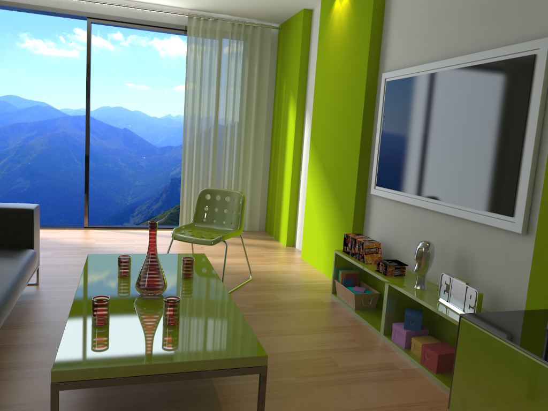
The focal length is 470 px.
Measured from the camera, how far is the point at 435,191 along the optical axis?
298 centimetres

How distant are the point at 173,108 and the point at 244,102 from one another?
20.5 feet

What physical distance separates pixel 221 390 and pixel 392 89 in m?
2.41

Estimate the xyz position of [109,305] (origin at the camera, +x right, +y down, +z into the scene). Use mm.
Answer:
(-812, 497, 2349)

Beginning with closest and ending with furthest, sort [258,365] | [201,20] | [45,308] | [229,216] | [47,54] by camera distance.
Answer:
1. [258,365]
2. [45,308]
3. [229,216]
4. [201,20]
5. [47,54]

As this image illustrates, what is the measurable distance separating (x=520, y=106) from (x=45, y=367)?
2.71m

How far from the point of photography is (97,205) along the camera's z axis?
11.5m

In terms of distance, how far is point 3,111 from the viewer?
34.0ft

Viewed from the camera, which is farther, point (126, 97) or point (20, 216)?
point (126, 97)

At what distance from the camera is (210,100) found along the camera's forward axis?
18.9 feet

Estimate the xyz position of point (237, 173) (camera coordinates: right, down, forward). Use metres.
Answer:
(-0.46, -0.40, 6.00)

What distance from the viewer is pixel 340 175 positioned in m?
4.15

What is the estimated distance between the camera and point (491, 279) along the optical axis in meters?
2.56

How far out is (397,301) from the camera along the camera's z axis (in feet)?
9.99

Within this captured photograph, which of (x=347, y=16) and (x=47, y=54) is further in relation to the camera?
(x=47, y=54)

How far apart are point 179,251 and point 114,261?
177 centimetres

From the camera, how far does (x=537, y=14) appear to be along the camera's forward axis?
231cm

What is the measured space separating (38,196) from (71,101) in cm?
231

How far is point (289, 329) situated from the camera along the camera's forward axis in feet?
10.1

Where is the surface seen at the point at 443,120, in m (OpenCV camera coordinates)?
(1.04, -0.53, 2.93)

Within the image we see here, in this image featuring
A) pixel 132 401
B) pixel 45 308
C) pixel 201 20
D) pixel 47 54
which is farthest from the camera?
pixel 47 54

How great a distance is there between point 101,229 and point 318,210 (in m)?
2.74
